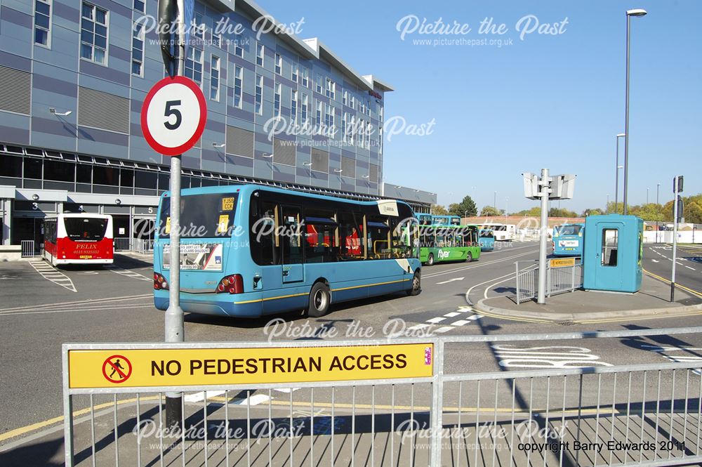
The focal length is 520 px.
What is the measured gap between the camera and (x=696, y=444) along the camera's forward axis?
4.51 meters

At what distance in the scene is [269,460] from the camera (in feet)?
13.6

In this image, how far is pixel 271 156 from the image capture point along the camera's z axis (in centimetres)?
4819

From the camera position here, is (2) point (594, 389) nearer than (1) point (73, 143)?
Yes

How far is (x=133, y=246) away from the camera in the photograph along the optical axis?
38.4 meters

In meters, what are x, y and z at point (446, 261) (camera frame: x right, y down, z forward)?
(6.88, 2.03, 37.50)

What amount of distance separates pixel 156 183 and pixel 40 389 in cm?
3605

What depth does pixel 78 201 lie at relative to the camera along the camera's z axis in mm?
34781

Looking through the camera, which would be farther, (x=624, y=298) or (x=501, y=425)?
(x=624, y=298)

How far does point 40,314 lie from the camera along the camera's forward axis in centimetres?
1173

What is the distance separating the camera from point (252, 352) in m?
3.54

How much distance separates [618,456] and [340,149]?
55.5 m

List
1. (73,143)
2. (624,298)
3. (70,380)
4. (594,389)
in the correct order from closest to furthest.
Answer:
1. (70,380)
2. (594,389)
3. (624,298)
4. (73,143)

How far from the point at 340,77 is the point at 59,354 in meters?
54.3

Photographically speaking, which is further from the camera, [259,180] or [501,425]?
[259,180]

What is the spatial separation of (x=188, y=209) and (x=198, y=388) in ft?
25.4

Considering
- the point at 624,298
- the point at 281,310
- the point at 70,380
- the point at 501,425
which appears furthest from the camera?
the point at 624,298

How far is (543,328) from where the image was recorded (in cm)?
1104

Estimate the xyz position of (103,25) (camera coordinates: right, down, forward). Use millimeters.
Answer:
(-16142, -13555, 33844)

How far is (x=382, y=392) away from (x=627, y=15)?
1892 centimetres

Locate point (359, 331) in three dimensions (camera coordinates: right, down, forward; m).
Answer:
(0.17, 2.02, 10.64)

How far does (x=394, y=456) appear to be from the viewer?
4.30 meters

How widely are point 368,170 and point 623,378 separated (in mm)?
58515
